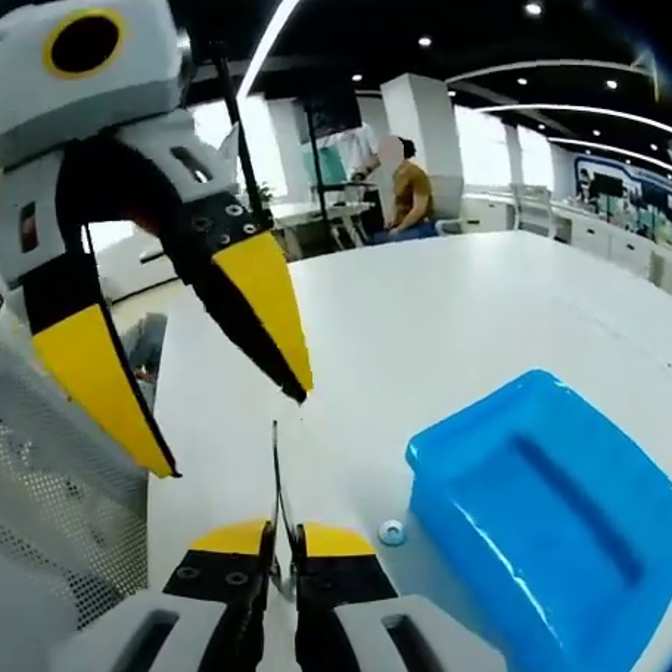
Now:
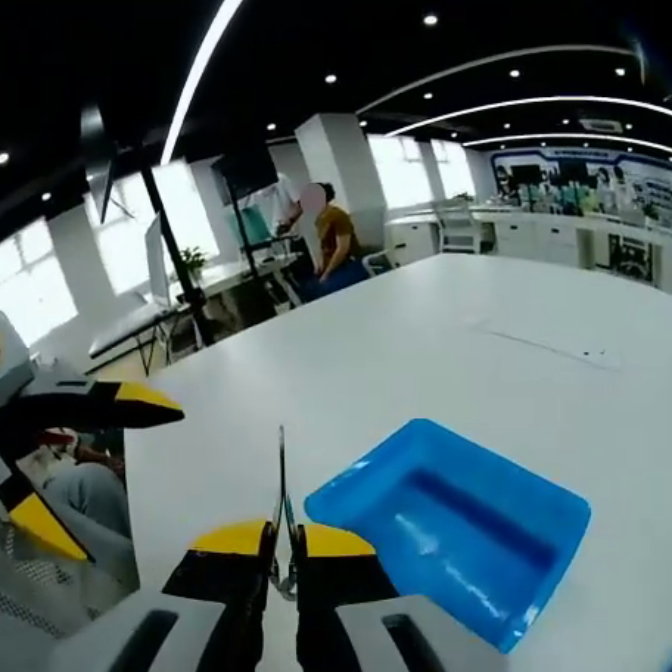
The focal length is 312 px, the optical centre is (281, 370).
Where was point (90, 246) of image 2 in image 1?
hidden
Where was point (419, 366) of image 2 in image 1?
[510, 325]
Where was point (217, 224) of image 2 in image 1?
[289, 164]
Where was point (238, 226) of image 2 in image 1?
[313, 164]
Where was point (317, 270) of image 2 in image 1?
[387, 225]
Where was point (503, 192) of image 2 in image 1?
[582, 196]
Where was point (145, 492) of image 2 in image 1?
[177, 404]
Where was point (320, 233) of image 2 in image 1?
[396, 188]
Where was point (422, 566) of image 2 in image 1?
[515, 551]
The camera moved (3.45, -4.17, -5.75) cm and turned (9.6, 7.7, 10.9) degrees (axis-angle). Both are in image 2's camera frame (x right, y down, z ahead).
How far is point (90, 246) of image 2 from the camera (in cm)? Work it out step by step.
Match in image 1: hidden, so can't triangulate
Depth by eye ≈ 325.8 cm
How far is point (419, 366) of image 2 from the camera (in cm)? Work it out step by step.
Match in image 1: (510, 325)
Lens distortion: too large to triangulate
Depth by eye ≈ 39.7 cm
